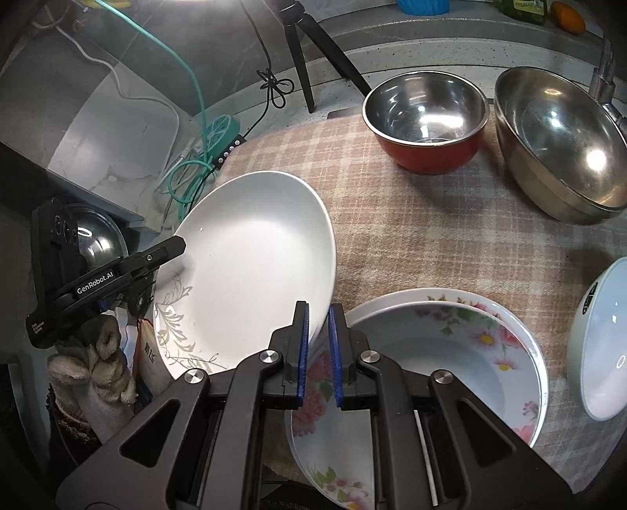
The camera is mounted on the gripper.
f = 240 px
Operator: how far apart the surface at column 270, row 441 and the surface at column 140, row 325
[cm]
Robot: 31.7 cm
Operator: Estimate the distance that separates the surface at column 270, row 391 and the surface at column 478, row 117. [cm]
Robot: 22.3 cm
Operator: Compute the depth of the surface at column 270, row 441 in camera coordinates. [cm]
Robot: 18.5 cm
